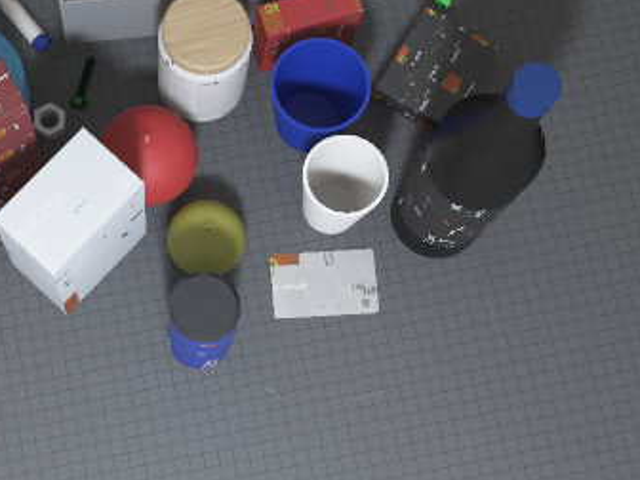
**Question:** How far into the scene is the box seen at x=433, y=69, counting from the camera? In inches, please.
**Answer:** 44.4 inches.

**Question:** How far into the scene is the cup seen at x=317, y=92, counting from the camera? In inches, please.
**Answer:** 44.6 inches.

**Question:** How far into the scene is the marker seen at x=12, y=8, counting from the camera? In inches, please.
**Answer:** 43.7 inches.

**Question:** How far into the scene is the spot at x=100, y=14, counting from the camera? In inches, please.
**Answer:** 42.4 inches.

